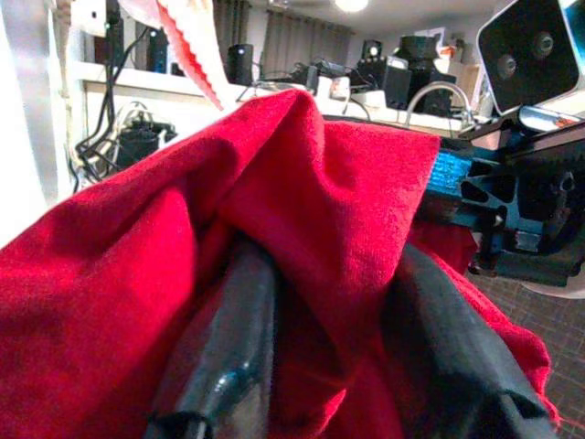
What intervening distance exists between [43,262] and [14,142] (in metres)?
0.23

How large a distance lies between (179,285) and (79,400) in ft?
0.09

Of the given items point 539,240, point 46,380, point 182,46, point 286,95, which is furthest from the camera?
point 182,46

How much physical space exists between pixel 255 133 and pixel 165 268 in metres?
0.04

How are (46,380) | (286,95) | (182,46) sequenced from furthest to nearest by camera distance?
1. (182,46)
2. (286,95)
3. (46,380)

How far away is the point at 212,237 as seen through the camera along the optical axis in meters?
0.09

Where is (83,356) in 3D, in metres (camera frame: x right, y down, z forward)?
(-0.040, 0.026, 0.070)

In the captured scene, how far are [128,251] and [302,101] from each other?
2.08 inches

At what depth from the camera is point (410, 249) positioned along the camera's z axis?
0.09 metres

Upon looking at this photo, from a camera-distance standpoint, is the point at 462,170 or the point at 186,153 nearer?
the point at 186,153

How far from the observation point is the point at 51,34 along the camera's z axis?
393 mm

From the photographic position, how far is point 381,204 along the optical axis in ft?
0.26

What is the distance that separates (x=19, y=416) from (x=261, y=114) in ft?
0.25

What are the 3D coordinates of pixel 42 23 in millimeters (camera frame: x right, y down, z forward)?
(-236, -185, 347)

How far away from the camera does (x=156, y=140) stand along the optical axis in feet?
2.45

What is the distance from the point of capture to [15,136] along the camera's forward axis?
0.844 ft

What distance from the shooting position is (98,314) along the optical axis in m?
0.07

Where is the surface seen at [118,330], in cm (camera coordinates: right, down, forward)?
(-3.4, 2.1, 7.2)

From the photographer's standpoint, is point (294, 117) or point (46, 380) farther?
point (294, 117)

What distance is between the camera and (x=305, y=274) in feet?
0.25

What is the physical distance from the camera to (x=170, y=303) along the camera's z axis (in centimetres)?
7.6

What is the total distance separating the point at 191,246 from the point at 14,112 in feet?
0.84
